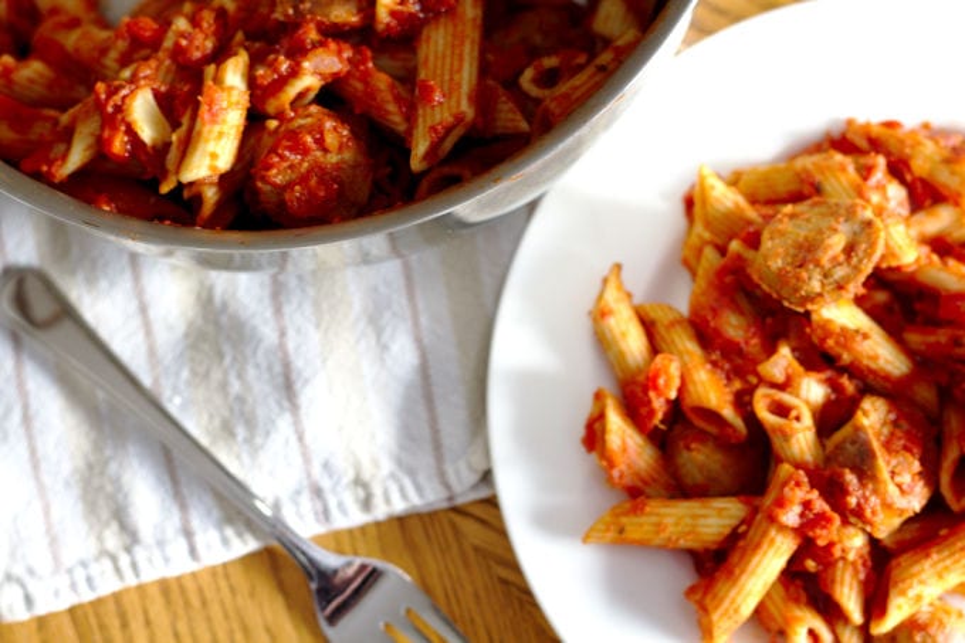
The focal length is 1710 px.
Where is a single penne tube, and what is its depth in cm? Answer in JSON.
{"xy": [671, 523], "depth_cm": 46.2}
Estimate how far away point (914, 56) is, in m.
0.495
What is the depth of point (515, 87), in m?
0.460
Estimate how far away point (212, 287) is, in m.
0.517
